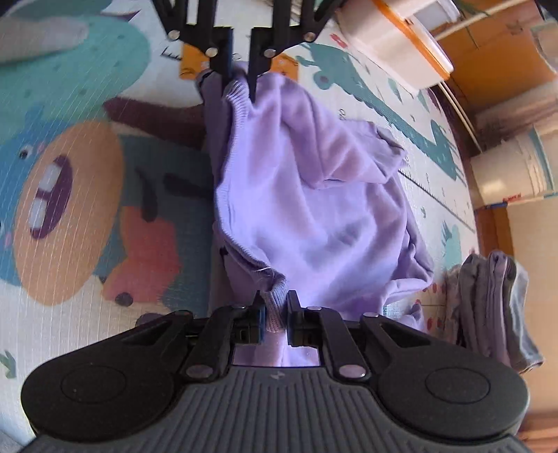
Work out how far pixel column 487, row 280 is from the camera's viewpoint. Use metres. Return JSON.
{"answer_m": 0.373}
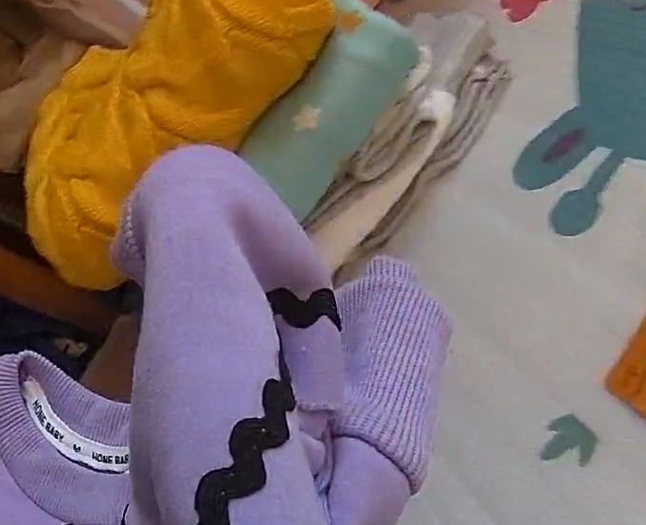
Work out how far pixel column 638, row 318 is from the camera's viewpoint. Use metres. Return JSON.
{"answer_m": 0.254}
